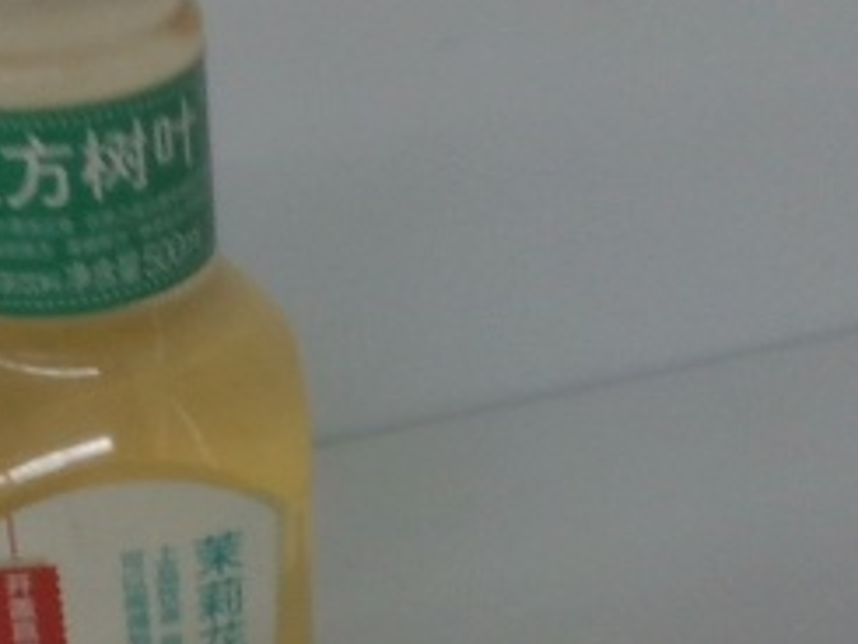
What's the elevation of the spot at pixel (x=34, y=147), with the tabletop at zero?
approx. 0.172 m

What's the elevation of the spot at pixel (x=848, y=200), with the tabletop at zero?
approx. 0.045 m

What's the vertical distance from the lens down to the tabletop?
approx. 0.245 m

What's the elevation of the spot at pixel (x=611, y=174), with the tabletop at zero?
approx. 0.066 m

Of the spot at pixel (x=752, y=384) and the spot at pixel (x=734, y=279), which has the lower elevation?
the spot at pixel (x=752, y=384)

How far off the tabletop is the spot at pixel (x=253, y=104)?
approx. 0.101 m

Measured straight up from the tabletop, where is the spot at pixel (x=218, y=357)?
approx. 0.140 m

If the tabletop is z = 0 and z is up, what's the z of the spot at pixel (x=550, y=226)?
approx. 0.053 m

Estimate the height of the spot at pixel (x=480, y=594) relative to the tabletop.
approx. 0.000 m

